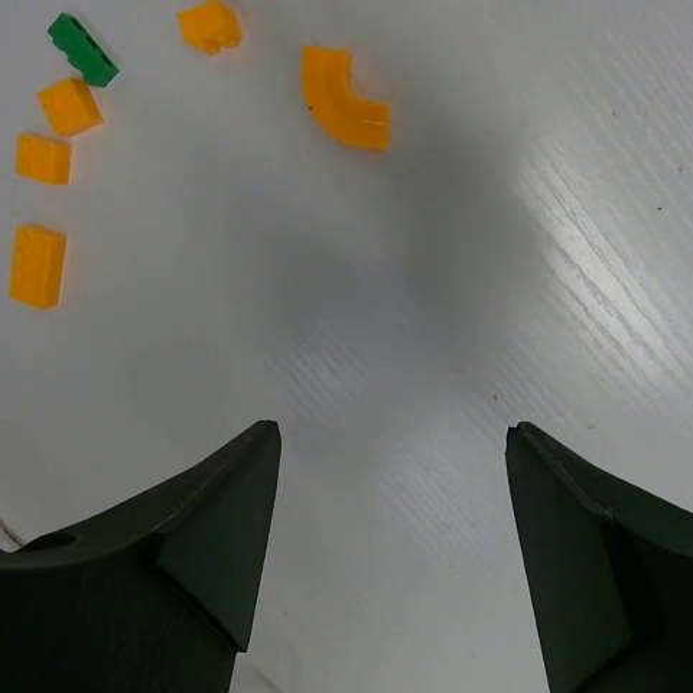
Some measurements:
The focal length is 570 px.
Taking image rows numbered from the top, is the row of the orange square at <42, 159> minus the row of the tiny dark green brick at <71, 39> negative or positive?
positive

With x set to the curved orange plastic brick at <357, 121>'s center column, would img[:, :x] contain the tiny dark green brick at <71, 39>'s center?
yes

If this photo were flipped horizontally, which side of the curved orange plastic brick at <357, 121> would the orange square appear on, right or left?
right

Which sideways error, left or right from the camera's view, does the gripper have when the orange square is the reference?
right

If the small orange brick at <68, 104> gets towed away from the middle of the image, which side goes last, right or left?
right

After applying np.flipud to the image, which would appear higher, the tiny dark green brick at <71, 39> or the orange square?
the orange square

